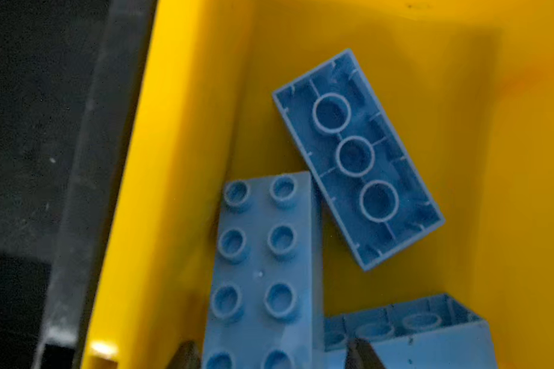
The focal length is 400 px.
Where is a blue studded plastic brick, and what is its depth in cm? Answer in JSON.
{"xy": [371, 184], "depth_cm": 13.0}
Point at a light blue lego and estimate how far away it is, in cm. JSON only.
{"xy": [427, 338], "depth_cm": 12.1}
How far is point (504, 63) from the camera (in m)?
0.157
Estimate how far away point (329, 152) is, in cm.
13.6
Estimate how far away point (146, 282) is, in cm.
8.1
